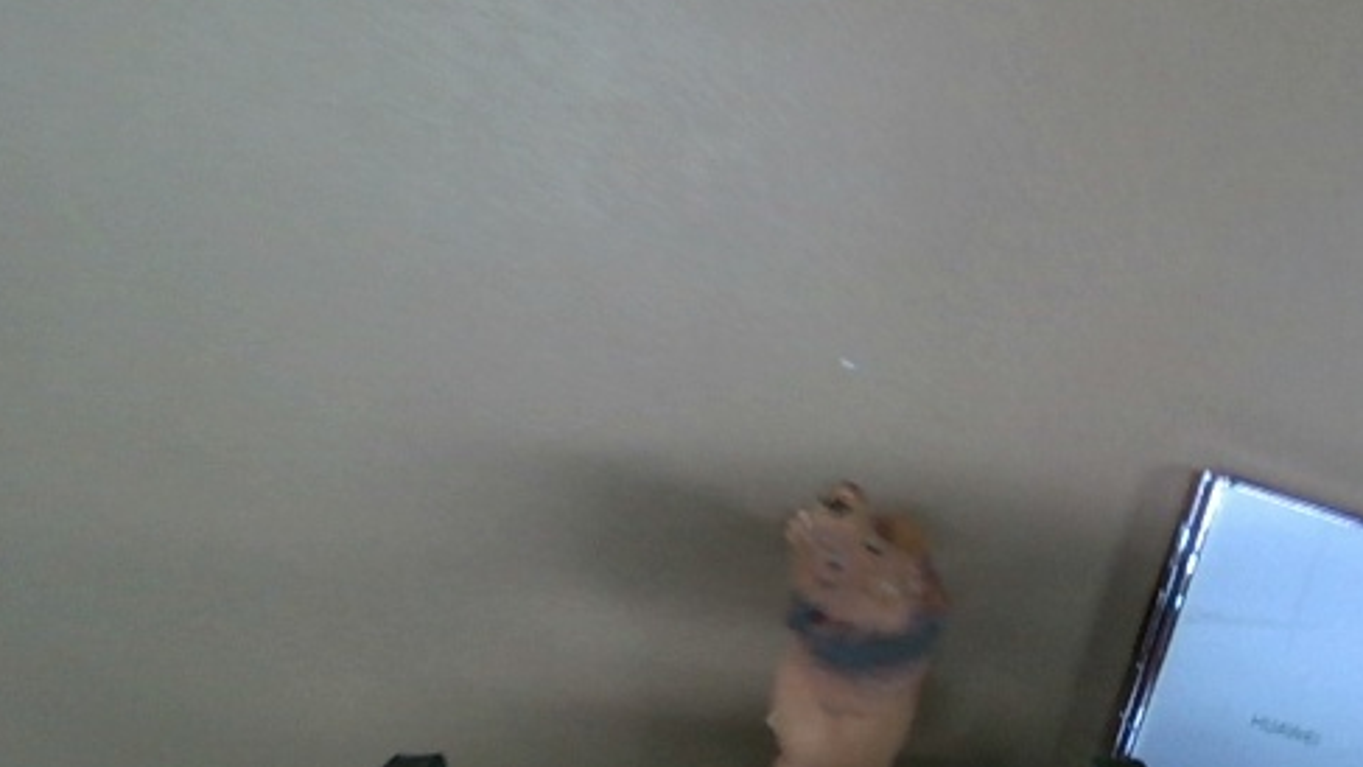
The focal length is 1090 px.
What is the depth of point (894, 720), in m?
0.253
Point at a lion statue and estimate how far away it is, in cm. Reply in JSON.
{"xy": [849, 709], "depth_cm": 24.9}
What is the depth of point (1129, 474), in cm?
27.6
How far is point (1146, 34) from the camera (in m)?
0.263
